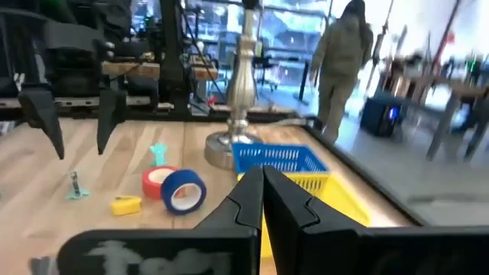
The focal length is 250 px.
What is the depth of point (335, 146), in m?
0.619
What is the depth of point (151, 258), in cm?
3.6
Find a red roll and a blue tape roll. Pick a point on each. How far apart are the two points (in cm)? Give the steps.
Red roll: pixel (157, 174), depth ≈ 40.9 cm
Blue tape roll: pixel (184, 178), depth ≈ 33.9 cm
Difference in the image plane ≈ 6.2 cm
Depth difference = 40.9 - 33.9 = 7.0 cm
Straight-line distance = √(difference in the image plane² + depth difference²) = √(6.2² + 7.0²) = 9.4 cm
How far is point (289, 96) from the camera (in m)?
4.656
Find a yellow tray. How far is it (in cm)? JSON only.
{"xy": [322, 184], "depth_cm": 39.1}
